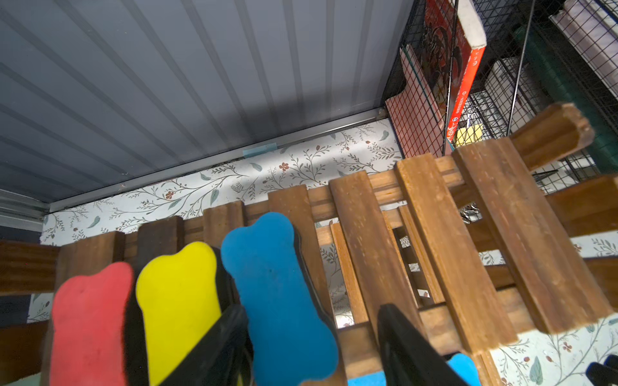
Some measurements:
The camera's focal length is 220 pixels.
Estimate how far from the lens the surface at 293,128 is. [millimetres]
Roughly 475 millimetres from the viewpoint.
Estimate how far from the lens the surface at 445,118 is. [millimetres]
Roughly 291 millimetres from the viewpoint.
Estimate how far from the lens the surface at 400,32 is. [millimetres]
Roughly 344 millimetres from the viewpoint.
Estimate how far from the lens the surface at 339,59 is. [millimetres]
Roughly 358 millimetres from the viewpoint.
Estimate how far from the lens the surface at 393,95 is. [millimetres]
Roughly 455 millimetres from the viewpoint.
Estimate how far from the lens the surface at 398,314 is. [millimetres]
Roughly 85 millimetres from the viewpoint.
